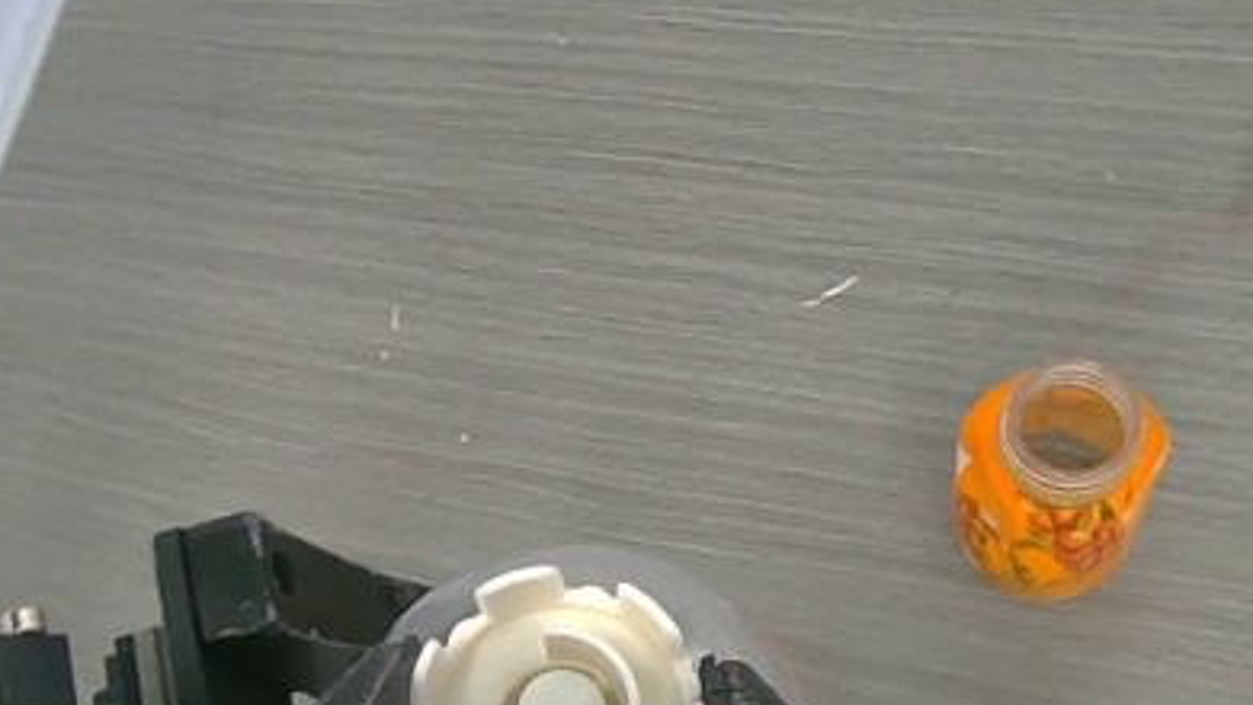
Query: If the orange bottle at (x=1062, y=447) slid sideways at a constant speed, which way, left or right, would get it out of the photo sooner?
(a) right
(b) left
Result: a
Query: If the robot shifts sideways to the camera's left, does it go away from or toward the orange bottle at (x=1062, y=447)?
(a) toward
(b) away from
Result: b
